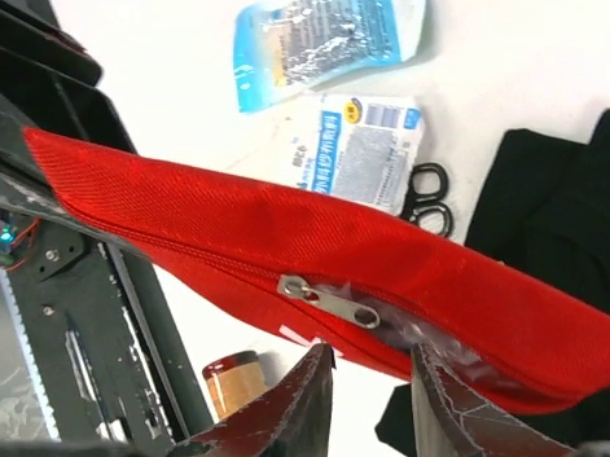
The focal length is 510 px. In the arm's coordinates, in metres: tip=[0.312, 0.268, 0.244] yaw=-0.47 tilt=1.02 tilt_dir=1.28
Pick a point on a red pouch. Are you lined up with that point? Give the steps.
Red pouch: at (224, 232)
Spot straight below the gripper: (463, 349)
Error right in the image ≈ -0.036 m
Error up in the image ≈ 0.033 m
Image right, in the arm's axes = (cos(yaw), sin(yaw)) = (cos(-0.47), sin(-0.47)) = (0.892, -0.453)
Image up, in the arm's axes = (-sin(yaw), cos(yaw)) = (0.453, 0.892)
Move = error right × image right + error up × image up = -0.036 × (0.892, -0.453) + 0.033 × (0.453, 0.892) = (-0.017, 0.046) m
Goal = tip + move = (0.312, 0.268) + (-0.017, 0.046) = (0.295, 0.314) m
Distance to move = √((-0.017)² + 0.046²) = 0.049 m
Lined up (within 0.02 m)? 0.049 ≥ 0.02, so no
